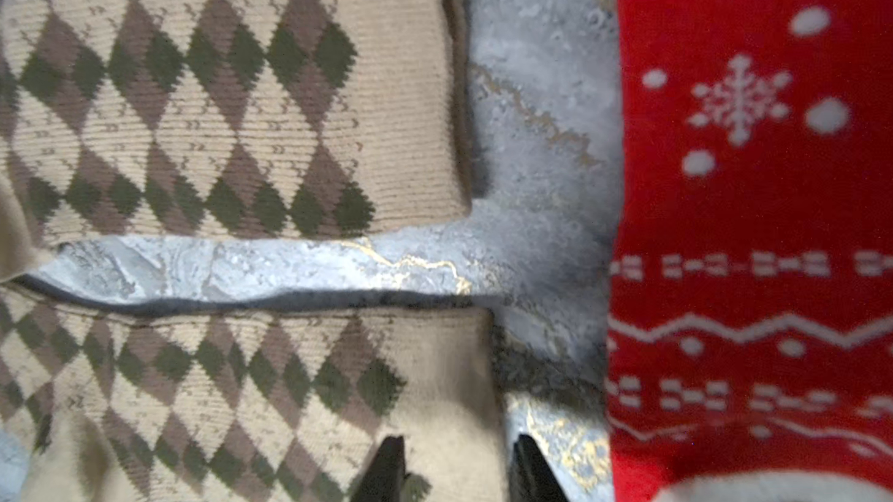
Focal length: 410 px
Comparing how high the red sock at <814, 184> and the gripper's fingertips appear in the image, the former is higher.
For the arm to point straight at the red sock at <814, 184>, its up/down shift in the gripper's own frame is 6 centimeters up.
